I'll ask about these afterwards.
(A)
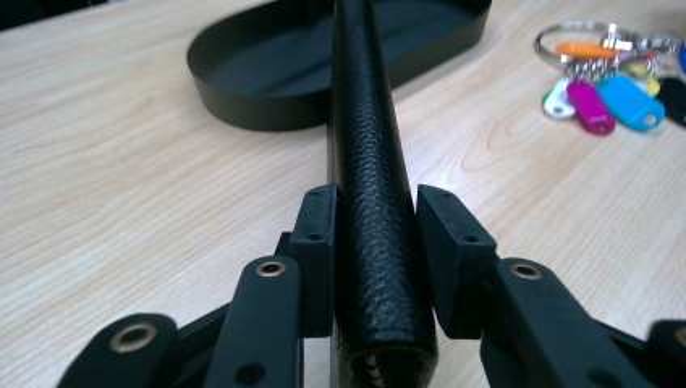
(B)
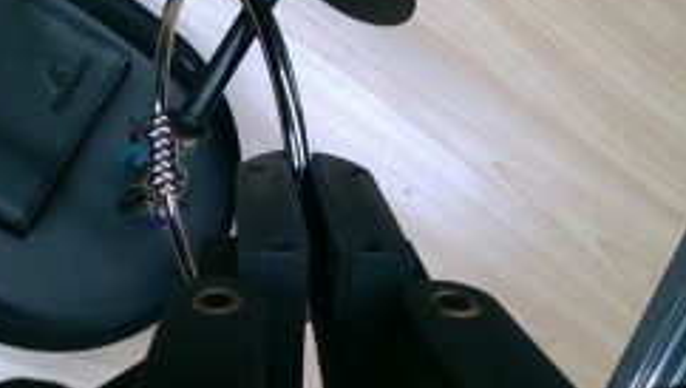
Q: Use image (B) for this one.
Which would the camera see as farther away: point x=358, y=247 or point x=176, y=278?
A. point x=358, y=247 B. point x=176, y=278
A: B
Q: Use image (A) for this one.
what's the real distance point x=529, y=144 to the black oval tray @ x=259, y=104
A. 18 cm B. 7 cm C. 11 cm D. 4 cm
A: A
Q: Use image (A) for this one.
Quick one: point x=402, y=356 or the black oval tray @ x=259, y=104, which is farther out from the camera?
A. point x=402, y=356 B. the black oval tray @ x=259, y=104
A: B
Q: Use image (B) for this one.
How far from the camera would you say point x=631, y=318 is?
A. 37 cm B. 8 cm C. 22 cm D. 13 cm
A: A
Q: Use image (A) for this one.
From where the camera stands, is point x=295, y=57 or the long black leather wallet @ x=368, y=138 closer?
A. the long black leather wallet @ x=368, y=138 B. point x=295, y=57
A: A
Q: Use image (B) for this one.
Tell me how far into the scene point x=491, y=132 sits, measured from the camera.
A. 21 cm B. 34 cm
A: B
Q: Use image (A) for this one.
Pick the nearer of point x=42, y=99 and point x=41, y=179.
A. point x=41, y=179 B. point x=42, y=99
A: A
